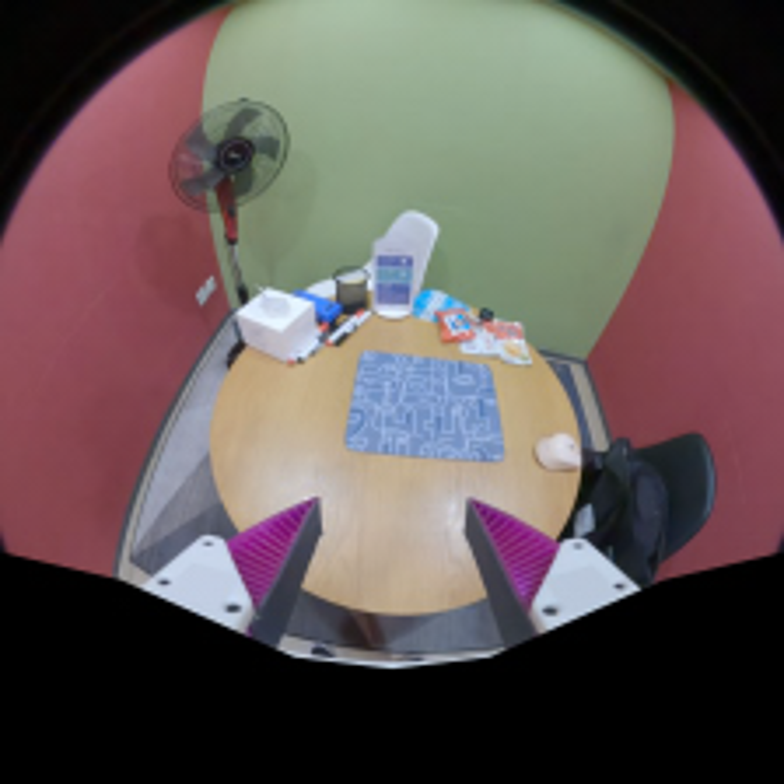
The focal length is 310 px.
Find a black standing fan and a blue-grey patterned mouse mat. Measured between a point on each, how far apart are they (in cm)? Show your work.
Black standing fan: pixel (232, 155), depth ≈ 63.7 cm
Blue-grey patterned mouse mat: pixel (428, 407), depth ≈ 60.3 cm
Offset in the image plane ≈ 97.1 cm
Depth offset = 63.7 - 60.3 = 3.4 cm
Distance = sqrt(offset in the image plane^2 + depth offset^2) = sqrt(97.1^2 + 3.4^2) = 97.2 cm
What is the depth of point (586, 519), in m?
0.607
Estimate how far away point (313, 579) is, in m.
0.383
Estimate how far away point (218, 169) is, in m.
0.676
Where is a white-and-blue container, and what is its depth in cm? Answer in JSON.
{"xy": [407, 260], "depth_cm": 67.0}
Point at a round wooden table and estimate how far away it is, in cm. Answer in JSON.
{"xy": [299, 474], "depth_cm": 49.2}
